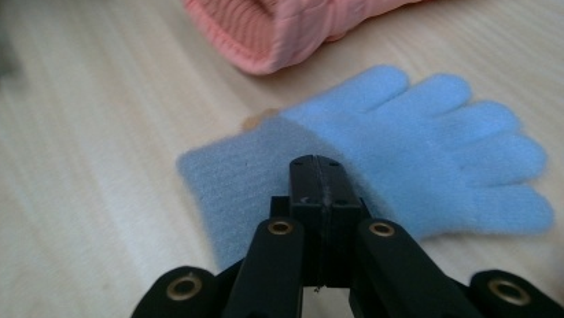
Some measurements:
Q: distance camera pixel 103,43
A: 16.3 cm
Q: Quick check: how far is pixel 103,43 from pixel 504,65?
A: 20.7 cm
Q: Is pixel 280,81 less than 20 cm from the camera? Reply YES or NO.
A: YES
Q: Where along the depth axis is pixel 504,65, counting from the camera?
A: 14.2 cm
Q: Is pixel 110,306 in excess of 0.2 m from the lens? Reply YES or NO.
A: NO
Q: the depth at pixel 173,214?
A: 12.0 cm
